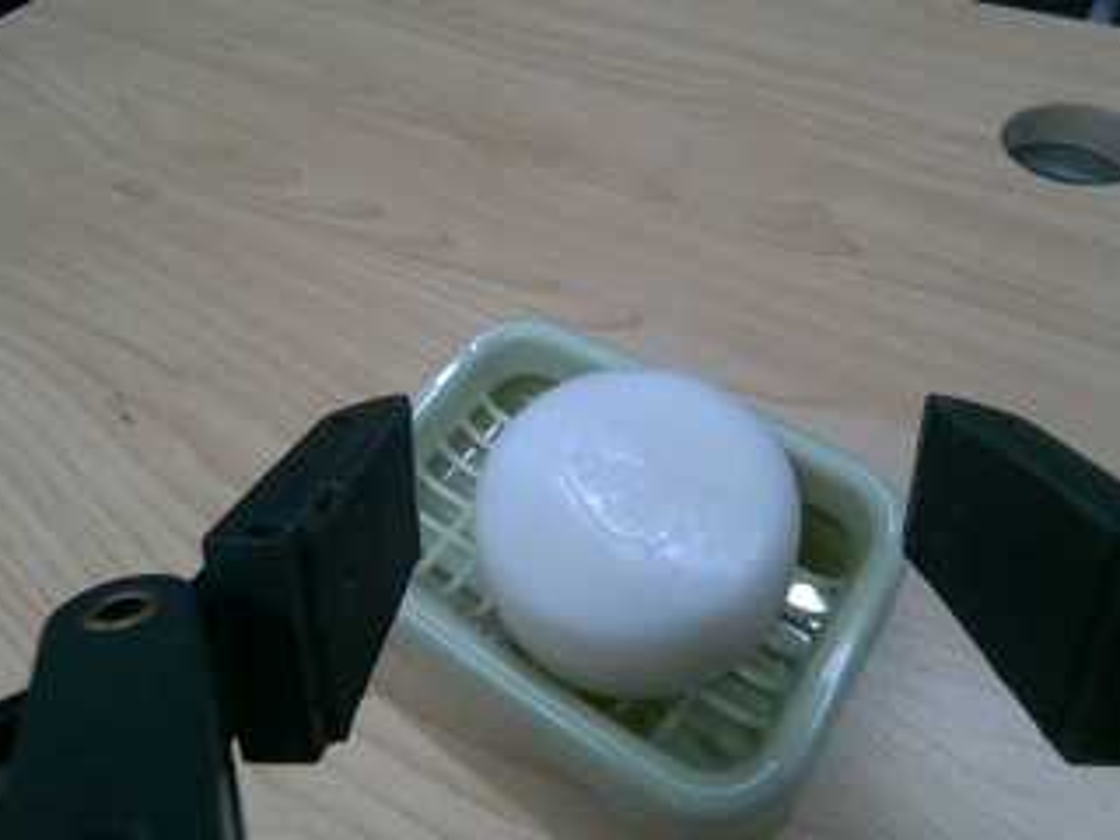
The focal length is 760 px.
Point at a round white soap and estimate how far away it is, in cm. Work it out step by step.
Pixel: (635, 502)
Opposite edges: (637, 372), (637, 694)
Apparent size = 694 - 372 = 322 px
Actual size ≈ 6.5 cm
Distance from the camera = focal length × actual size / apparent size = 760 × 6.5 / 322 = 15.3 cm
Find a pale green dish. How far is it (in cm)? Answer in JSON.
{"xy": [698, 757], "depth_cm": 14.6}
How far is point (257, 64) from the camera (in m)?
0.38
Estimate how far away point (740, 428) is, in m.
0.15
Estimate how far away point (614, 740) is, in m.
0.14
